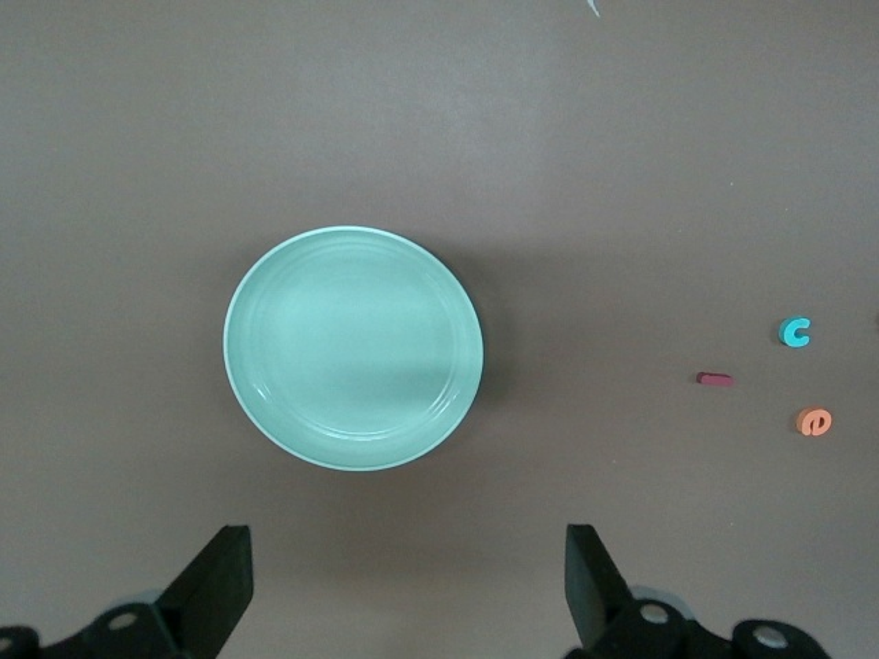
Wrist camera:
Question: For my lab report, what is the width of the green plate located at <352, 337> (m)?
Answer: 0.20 m

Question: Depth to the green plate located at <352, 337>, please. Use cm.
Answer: 43 cm

